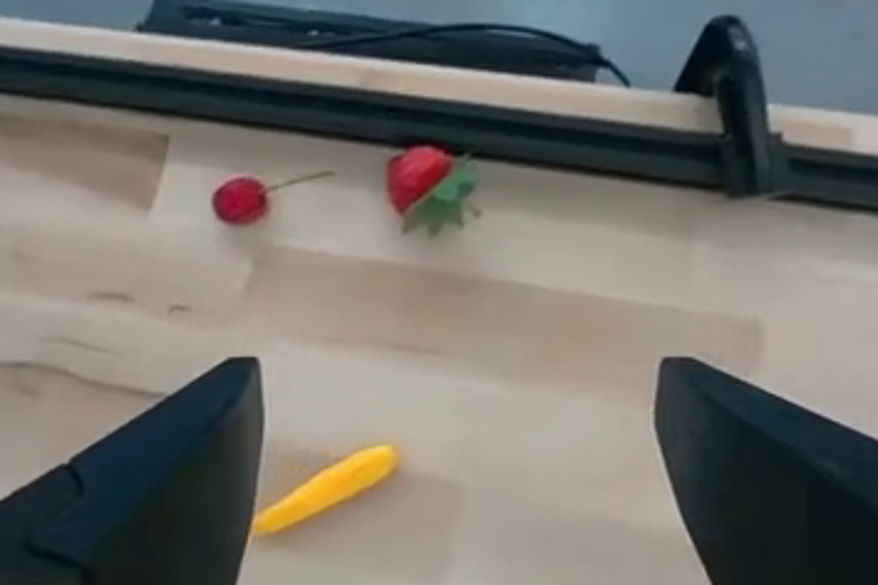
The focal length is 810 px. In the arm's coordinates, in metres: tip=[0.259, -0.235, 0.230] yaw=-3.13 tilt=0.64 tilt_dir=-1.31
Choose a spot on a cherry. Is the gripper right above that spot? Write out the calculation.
Cherry: at (241, 199)
Where the gripper would land: (533, 445)
Error right in the image: about -0.125 m
Error up in the image: about 0.107 m
Image right, in the arm's axes = (cos(yaw), sin(yaw)) = (cos(-3.13), sin(-3.13)) = (-1.000, -0.012)
Image up, in the arm's axes = (-sin(yaw), cos(yaw)) = (0.012, -1.000)
Move = error right * image right + error up * image up = -0.125 * (-1.000, -0.012) + 0.107 * (0.012, -1.000) = (0.126, -0.105) m
Target = tip + move = (0.259, -0.235) + (0.126, -0.105) = (0.385, -0.340) m
Distance to move = sqrt(0.126^2 + (-0.105)^2) = 0.164 m
Lined up (within 0.02 m)? 0.164 >= 0.02, so no
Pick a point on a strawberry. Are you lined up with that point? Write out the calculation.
Strawberry: at (420, 179)
Where the gripper would land: (533, 445)
Error right in the image: about -0.043 m
Error up in the image: about 0.109 m
Image right, in the arm's axes = (cos(yaw), sin(yaw)) = (cos(-3.13), sin(-3.13)) = (-1.000, -0.012)
Image up, in the arm's axes = (-sin(yaw), cos(yaw)) = (0.012, -1.000)
Move = error right * image right + error up * image up = -0.043 * (-1.000, -0.012) + 0.109 * (0.012, -1.000) = (0.044, -0.108) m
Target = tip + move = (0.259, -0.235) + (0.044, -0.108) = (0.303, -0.343) m
Distance to move = sqrt(0.044^2 + (-0.108)^2) = 0.117 m
Lined up (within 0.02 m)? 0.117 >= 0.02, so no
